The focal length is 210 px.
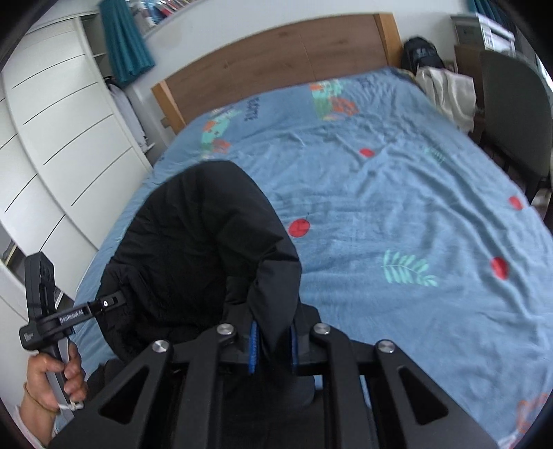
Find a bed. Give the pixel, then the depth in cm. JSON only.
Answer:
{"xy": [276, 69], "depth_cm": 90.7}

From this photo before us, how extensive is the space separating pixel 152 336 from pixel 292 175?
17.83 inches

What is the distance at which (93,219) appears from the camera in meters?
0.870

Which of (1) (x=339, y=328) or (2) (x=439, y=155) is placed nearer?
(1) (x=339, y=328)

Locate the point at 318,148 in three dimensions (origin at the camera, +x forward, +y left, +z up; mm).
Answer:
(568, -129, 240)

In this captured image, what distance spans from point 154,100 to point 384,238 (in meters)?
1.646

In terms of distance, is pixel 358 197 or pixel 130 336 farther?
pixel 358 197

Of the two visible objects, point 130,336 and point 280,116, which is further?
point 280,116

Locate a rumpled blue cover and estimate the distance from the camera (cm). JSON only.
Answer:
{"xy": [397, 214], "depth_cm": 32.5}

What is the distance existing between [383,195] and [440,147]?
0.298 metres

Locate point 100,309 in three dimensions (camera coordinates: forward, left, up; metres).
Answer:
(0.164, 0.194, -0.087)

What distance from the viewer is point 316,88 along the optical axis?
77.5 cm

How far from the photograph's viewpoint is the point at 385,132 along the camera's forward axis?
525 millimetres

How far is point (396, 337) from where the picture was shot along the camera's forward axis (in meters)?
0.202

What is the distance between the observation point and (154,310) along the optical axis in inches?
7.41

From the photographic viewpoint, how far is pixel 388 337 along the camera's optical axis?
0.207 m

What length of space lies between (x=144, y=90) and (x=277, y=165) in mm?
1368

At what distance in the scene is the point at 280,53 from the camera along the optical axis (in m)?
0.835

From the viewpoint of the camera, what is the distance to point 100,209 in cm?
91.6
